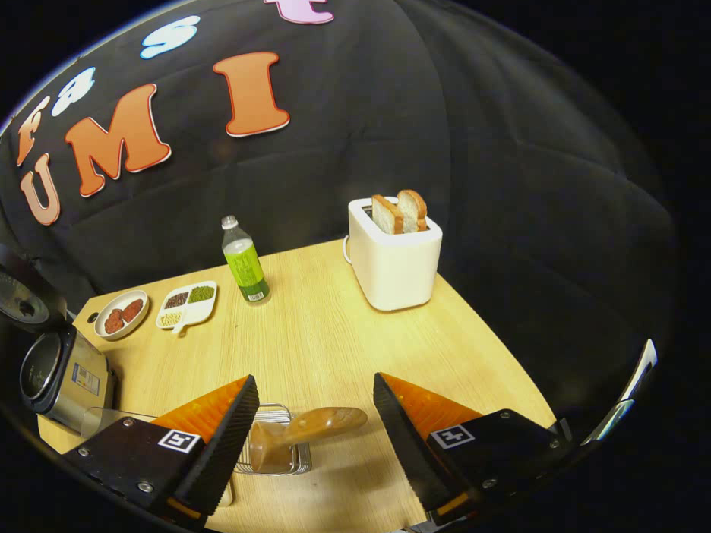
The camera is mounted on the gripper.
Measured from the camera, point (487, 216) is 0.631m away.
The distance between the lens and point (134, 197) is 0.441m.
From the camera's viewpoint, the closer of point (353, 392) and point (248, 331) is point (353, 392).
